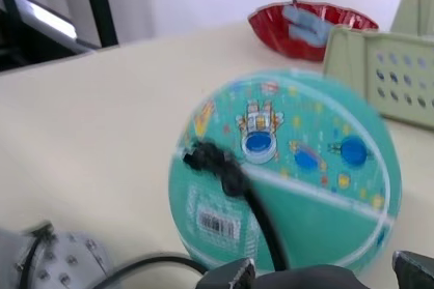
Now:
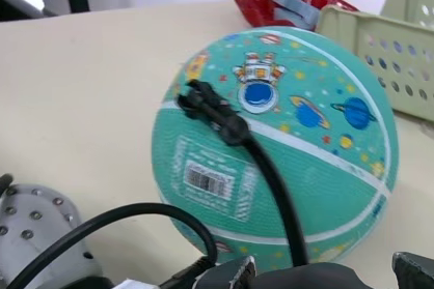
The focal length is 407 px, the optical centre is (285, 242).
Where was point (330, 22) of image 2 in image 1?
[339, 42]
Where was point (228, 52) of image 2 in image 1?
[232, 101]
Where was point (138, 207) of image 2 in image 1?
[154, 256]
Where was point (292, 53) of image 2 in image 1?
[289, 100]
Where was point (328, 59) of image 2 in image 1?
[324, 101]
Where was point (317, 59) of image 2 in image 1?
[313, 103]
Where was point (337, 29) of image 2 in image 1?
[347, 48]
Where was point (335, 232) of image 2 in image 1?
[340, 263]
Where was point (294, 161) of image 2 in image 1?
[294, 204]
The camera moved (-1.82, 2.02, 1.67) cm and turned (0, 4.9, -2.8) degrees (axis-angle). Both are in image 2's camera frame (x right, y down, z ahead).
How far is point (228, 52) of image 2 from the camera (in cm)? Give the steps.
In image 1: (232, 101)
Lens distortion: small
With the camera's turn undone = (232, 101) rotated by (0, -4.9, 2.8) degrees = (203, 96)
Shift in y = 96 - 52 = 44 px
Pixels from centre = 96 - 242 = -146 px
Depth = (focal length * move down - pixels from centre * move ahead) / shift = (407 * 2.02 - (-146) * 1.67) / 44 = (822.14 - (-243.82)) / 44 = 1065.96 / 44 = 24.2 cm
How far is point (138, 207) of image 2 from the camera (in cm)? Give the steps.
In image 1: (154, 256)
Lens distortion: small
With the camera's turn undone = (154, 256) rotated by (0, -4.9, 2.8) degrees = (114, 249)
Shift in y = 249 - 207 = 42 px
Pixels from centre = 249 - 242 = 7 px
Depth = (focal length * move down - pixels from centre * move ahead) / shift = (407 * 2.02 - 7 * 1.67) / 42 = (822.14 - 11.69) / 42 = 810.45 / 42 = 19.3 cm
